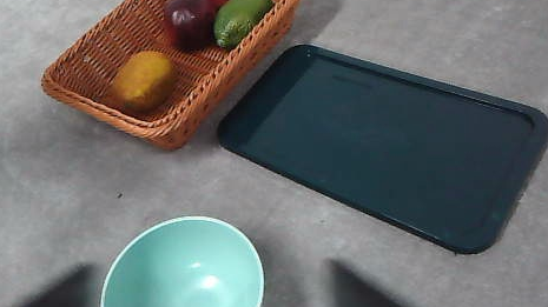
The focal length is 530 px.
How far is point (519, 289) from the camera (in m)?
0.380
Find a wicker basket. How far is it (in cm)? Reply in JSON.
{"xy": [92, 69], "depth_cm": 60.0}
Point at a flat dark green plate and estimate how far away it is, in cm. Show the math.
Pixel: (389, 144)
Edges: (261, 77), (522, 193)
Apparent size = √((522 − 261)² + (193 − 77)²) = 286 px
Real size ≈ 26.9 cm
Distance = focal length × real size ÷ apparent size = 530 × 26.9 ÷ 286 = 49.8 cm
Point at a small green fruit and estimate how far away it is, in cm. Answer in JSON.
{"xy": [242, 15], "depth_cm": 56.5}
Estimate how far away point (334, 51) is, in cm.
58.3
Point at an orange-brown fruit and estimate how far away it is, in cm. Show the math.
Pixel: (143, 80)
Edges: (121, 66), (166, 96)
Apparent size = √((166 − 121)² + (96 − 66)²) = 54 px
Real size ≈ 5.8 cm
Distance = focal length × real size ÷ apparent size = 530 × 5.8 ÷ 54 = 56.9 cm
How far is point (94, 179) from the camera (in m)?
0.539
